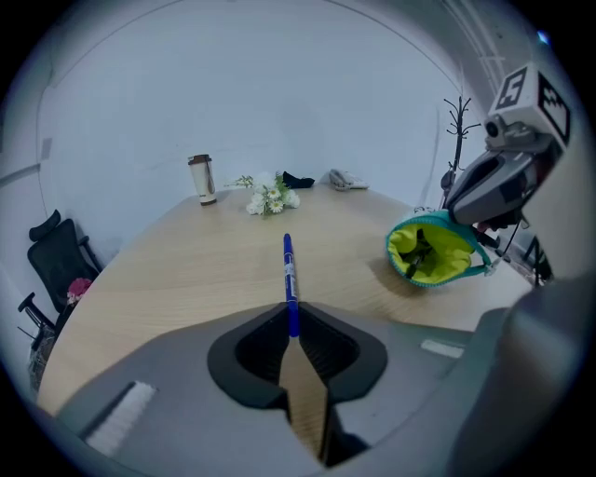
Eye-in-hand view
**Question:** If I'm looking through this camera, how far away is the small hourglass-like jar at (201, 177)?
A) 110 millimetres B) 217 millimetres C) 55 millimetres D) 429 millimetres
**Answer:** D

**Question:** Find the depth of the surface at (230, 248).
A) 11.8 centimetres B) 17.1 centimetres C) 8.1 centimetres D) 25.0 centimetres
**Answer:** D

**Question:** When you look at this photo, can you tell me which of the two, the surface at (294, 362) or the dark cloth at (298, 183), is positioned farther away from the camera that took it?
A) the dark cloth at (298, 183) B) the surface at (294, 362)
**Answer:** A

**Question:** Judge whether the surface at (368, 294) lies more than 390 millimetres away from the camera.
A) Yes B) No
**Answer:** B

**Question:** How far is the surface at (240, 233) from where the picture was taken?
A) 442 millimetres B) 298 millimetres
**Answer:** B

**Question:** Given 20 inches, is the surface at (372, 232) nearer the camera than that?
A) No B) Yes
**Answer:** B

